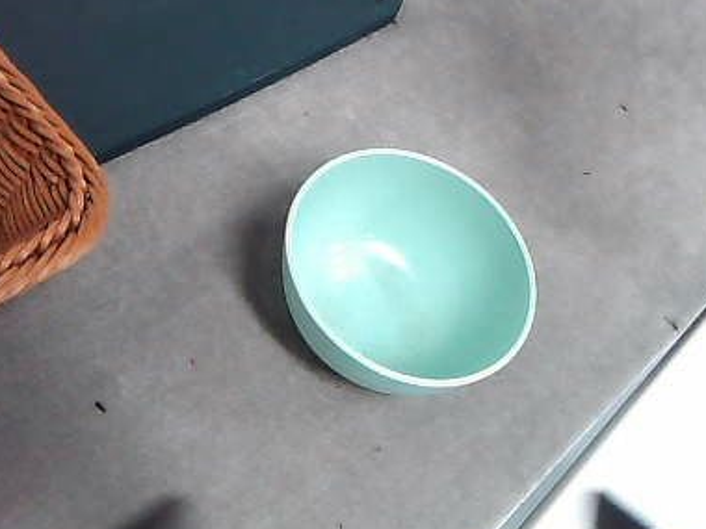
[INFO] empty teal bowl position in the image: (407, 271)
